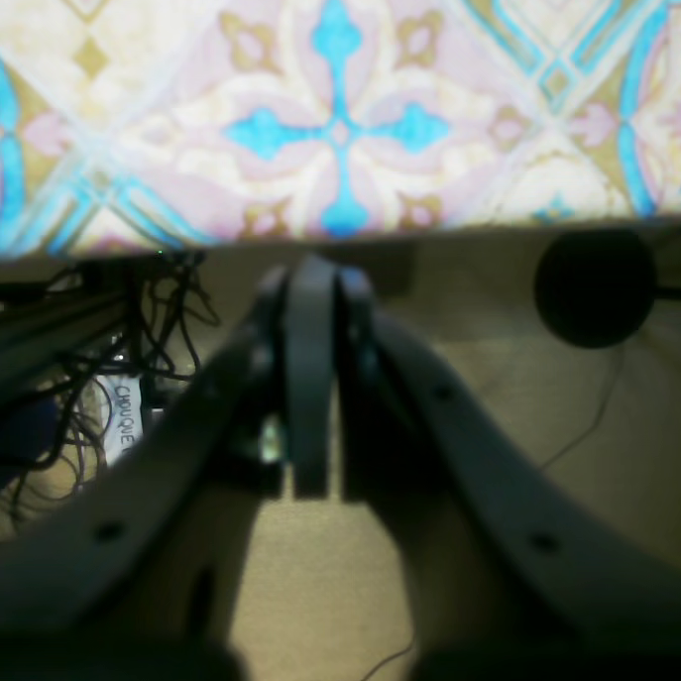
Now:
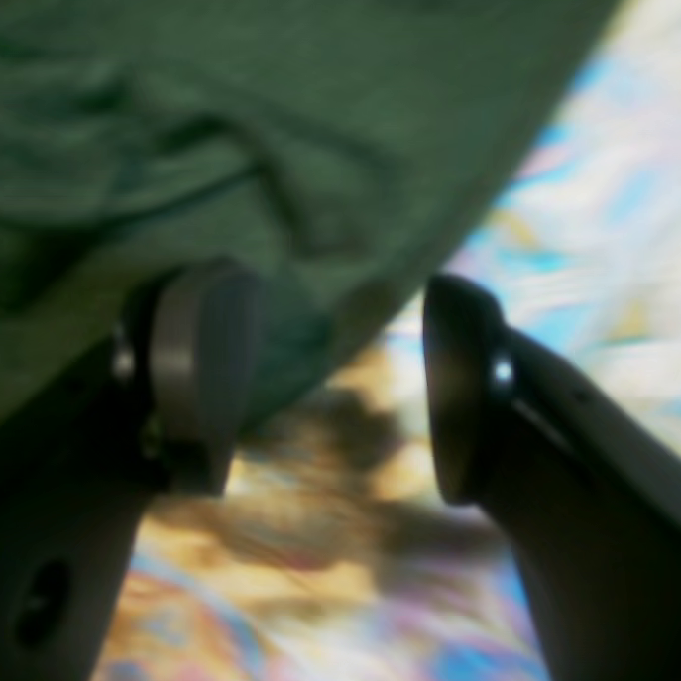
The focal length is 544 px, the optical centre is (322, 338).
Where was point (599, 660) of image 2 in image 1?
on the gripper
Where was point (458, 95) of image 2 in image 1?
out of view
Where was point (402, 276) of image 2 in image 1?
out of view
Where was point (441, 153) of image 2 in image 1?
out of view
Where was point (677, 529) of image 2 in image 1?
on the gripper
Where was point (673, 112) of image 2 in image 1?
out of view
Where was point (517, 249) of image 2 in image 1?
out of view
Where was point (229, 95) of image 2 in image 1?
out of view
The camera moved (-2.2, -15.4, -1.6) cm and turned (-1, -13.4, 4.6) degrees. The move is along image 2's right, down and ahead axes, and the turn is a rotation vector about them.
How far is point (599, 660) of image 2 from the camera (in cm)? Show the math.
Match in image 1: it moves with the camera, so can't triangulate
Depth ≈ 6.8 cm
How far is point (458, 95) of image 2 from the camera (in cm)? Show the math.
Match in image 1: out of view, so can't triangulate
Depth ≈ 12.3 cm
